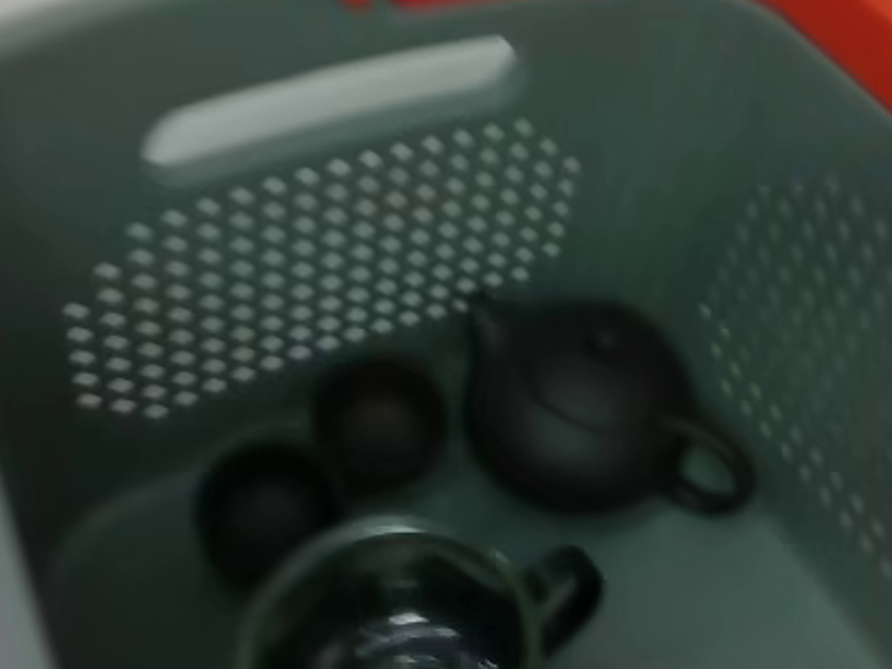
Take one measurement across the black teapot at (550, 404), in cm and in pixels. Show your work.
Physical size ≈ 8.0 cm
Edges: (465, 401), (695, 411)
Size in pixels = sqrt((695 - 465)^2 + (411 - 401)^2) = 230 px
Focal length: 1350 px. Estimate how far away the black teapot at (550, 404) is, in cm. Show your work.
Depth = focal length * physical size / size in pixels = 1350 * 8.0 / 230 = 47.0 cm
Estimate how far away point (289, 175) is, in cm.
38.7
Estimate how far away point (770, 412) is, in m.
0.466
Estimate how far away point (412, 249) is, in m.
0.445
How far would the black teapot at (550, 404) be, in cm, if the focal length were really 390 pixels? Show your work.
Depth = focal length * physical size / size in pixels = 390 * 8.0 / 230 = 13.6 cm
